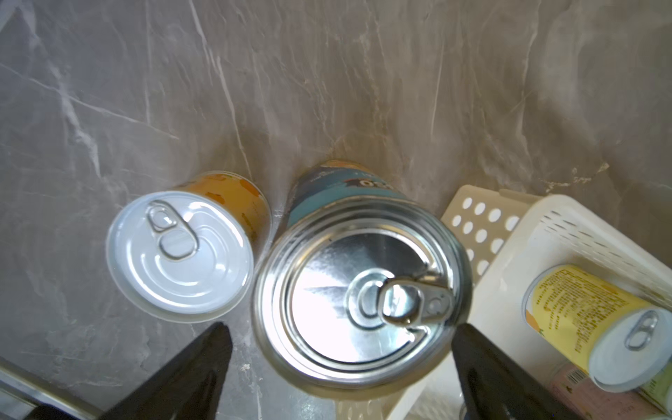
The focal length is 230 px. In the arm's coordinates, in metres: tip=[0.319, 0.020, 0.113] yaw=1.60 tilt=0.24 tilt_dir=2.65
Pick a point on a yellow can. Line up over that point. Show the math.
Yellow can: at (607, 330)
Where the gripper would land: (337, 333)
Offset right in the image ≈ 0.215 m
Offset up in the image ≈ -0.064 m
Image right, in the arm's axes = (cos(yaw), sin(yaw)) = (cos(1.60), sin(1.60)) = (-0.029, 1.000)
Image up, in the arm's axes = (-sin(yaw), cos(yaw)) = (-1.000, -0.029)
Move = offset right × image right + offset up × image up = 0.215 × (-0.029, 1.000) + (-0.064) × (-1.000, -0.029) = (0.058, 0.217) m
Target = tip + move = (0.319, 0.020) + (0.058, 0.217) = (0.377, 0.237) m
Distance to move = √(0.058² + 0.217²) = 0.225 m
Lined up before moving (within 0.02 m)? 0.225 ≥ 0.02, so no
